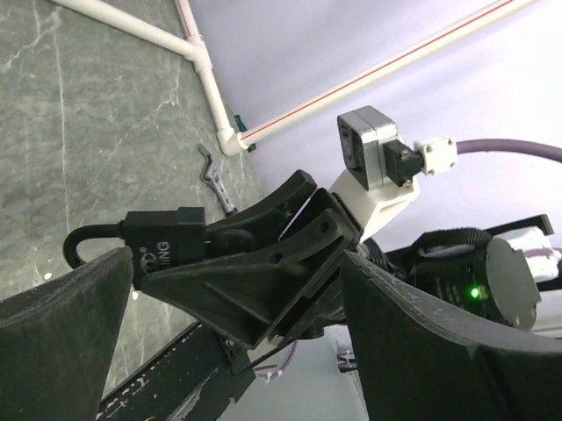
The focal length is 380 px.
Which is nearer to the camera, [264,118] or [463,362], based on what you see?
[463,362]

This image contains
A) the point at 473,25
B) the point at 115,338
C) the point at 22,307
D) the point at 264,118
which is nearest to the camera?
the point at 22,307

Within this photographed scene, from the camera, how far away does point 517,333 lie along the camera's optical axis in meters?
0.076

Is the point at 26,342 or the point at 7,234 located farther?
the point at 7,234

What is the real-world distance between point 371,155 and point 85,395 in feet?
0.596

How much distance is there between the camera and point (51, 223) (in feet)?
1.205

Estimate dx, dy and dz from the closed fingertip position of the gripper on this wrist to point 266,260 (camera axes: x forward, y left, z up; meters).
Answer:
(0.070, -0.009, -0.010)

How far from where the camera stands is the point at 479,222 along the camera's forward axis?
2.417 ft

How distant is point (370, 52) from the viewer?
0.728 m

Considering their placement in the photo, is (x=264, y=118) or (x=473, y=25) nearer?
(x=473, y=25)

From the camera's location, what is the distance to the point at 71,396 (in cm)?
9.5

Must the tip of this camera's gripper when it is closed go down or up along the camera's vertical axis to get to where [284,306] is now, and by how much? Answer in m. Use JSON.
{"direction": "down", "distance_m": 0.039}

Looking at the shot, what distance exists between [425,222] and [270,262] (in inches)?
24.56

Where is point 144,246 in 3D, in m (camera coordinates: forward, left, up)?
(0.215, 0.080, -0.021)

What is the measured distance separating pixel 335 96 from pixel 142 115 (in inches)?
11.67

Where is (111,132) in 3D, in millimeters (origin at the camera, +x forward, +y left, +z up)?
(479, 221, 102)

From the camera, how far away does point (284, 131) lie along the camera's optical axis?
829mm

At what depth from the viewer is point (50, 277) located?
0.350 metres

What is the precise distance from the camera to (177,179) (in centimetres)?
56.8

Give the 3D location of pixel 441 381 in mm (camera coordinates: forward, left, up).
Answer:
(73, -30, -32)

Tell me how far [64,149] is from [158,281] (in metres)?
0.281

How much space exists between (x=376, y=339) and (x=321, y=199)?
0.151m

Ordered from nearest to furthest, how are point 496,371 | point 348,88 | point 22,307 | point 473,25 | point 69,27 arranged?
point 496,371, point 22,307, point 69,27, point 473,25, point 348,88

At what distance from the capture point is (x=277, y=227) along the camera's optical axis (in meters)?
0.262

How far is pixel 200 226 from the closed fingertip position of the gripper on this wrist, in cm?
7.4

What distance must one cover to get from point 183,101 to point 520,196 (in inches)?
24.37

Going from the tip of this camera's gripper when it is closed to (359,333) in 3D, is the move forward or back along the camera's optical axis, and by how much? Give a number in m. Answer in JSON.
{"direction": "back", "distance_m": 0.024}
